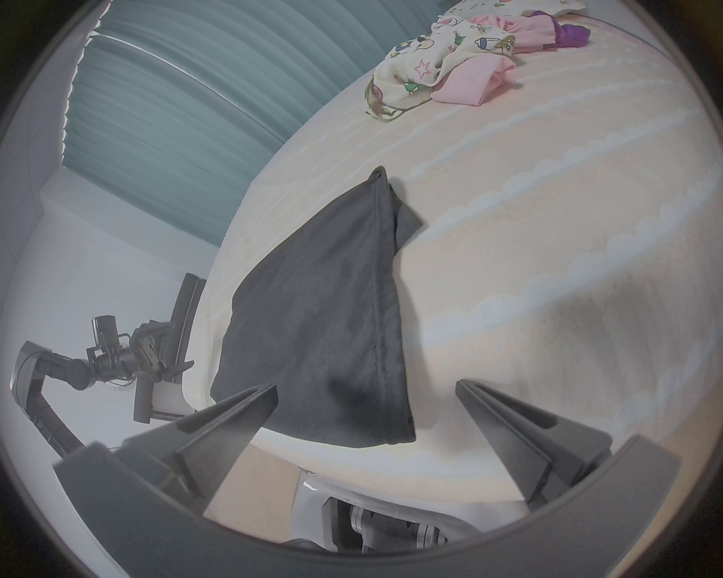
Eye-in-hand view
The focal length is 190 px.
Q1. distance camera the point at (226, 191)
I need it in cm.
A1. 154.3 centimetres

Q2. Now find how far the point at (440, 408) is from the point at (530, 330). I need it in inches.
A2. 2.5 inches

